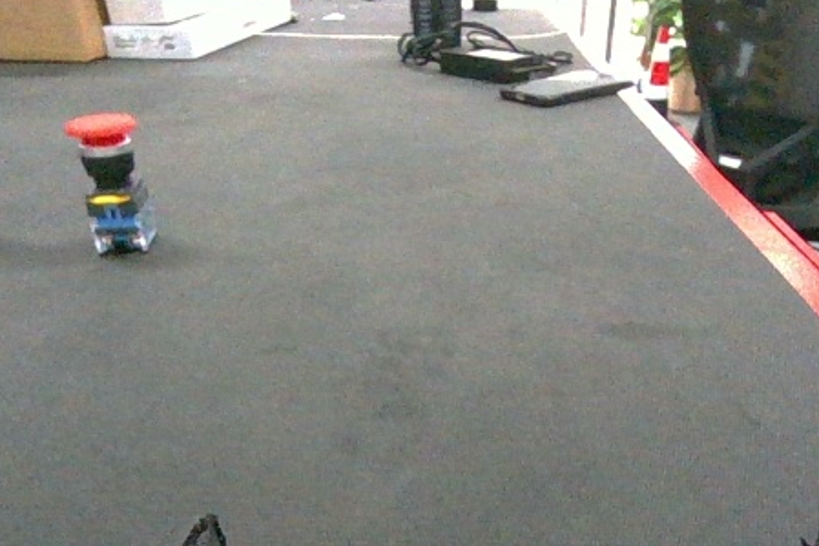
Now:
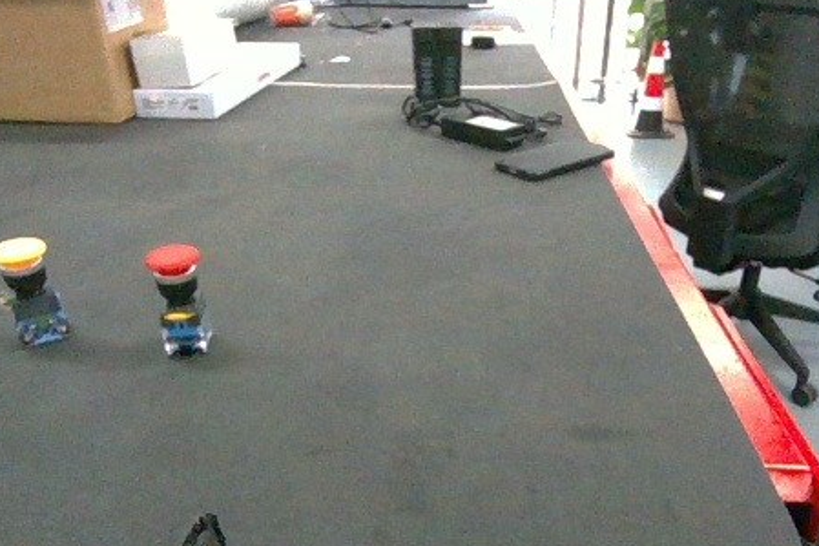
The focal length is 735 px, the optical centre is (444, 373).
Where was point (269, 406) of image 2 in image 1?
[217, 303]
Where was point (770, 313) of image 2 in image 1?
hidden
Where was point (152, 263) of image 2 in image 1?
[74, 130]
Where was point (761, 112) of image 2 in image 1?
[781, 71]
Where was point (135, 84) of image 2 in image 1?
[105, 20]
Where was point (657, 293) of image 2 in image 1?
[696, 198]
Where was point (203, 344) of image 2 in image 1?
[143, 241]
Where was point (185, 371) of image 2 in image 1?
[117, 269]
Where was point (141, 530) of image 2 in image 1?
[23, 436]
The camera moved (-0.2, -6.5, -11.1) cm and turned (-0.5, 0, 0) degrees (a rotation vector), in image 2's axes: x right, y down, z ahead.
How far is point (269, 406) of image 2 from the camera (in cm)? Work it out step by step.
Same point in image 1: (217, 303)
Lens distortion: small
Without the rotation = (217, 303) rotated by (0.5, 0, 0) degrees = (217, 297)
Shift in y = 297 - 406 = -109 px
Pixels from centre = 297 - 373 = -76 px
Depth = (focal length · move down - pixels from centre · move ahead) / shift = (735 · (-6.5) - (-76) · (-11.1)) / (-109) = (-4777.5 - 843.6) / (-109) = -5621.1 / (-109) = 51.6 cm
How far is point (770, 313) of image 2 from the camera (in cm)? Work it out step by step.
Same point in image 1: hidden, so can't triangulate
Depth by eye ≈ 213.5 cm
